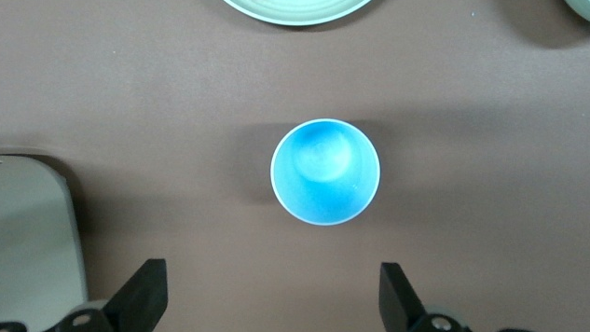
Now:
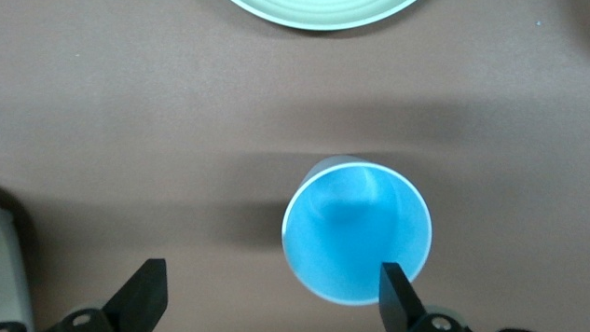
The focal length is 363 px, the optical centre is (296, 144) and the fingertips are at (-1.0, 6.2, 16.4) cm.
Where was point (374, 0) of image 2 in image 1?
[341, 0]
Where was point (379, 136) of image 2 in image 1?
[351, 107]
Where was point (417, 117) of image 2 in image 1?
[380, 91]
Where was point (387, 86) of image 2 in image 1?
[355, 67]
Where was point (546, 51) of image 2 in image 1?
[480, 36]
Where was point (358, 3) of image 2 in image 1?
[329, 3]
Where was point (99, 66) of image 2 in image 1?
[130, 60]
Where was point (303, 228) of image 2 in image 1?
[294, 183]
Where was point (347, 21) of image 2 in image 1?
[321, 17]
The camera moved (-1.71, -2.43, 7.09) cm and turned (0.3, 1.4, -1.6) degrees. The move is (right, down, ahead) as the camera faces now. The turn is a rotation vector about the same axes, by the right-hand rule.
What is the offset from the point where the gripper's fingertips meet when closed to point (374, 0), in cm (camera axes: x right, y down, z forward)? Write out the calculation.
In image 1: (341, 0)
Lens distortion: small
Without the rotation = (341, 0) rotated by (-0.3, -1.4, 1.6) degrees = (336, 4)
Shift in x = 336 - 374 = -38 px
Pixels from centre = 336 - 296 = 40 px
Depth = (focal length * move right - pixels from centre * move ahead) / shift = (363 * (-1.71) - 40 * 7.09) / (-38) = (-620.73 - 283.6) / (-38) = -904.33 / (-38) = 23.8 cm
Right of the camera = (x - centre x) * depth / focal length = (374 - 296) * 23.8 / 363 = 5.1 cm
Down from the camera = (y - centre y) * depth / focal length = (0 - 144) * 23.8 / 363 = -9.4 cm
From the fingertips = (right, down, depth) - fingertips = (5.1, -9.4, 23.8) - (-1.0, 6.2, 16.4) = (6.1, -15.6, 7.4) cm
Is that point where the fingertips would close? no
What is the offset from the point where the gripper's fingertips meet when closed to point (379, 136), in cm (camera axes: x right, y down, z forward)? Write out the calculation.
In image 1: (351, 107)
Lens distortion: small
Without the rotation = (351, 107) rotated by (-0.3, -1.4, 1.6) degrees = (343, 110)
Shift in x = 343 - 379 = -36 px
Pixels from centre = 343 - 296 = 47 px
Depth = (focal length * move right - pixels from centre * move ahead) / shift = (363 * (-1.71) - 47 * 7.09) / (-36) = (-620.73 - 333.23) / (-36) = -953.96 / (-36) = 26.5 cm
Right of the camera = (x - centre x) * depth / focal length = (379 - 296) * 26.5 / 363 = 6.1 cm
Down from the camera = (y - centre y) * depth / focal length = (136 - 144) * 26.5 / 363 = -0.6 cm
From the fingertips = (right, down, depth) - fingertips = (6.1, -0.6, 26.5) - (-1.0, 6.2, 16.4) = (7.1, -6.8, 10.1) cm
Is that point where the fingertips would close? no
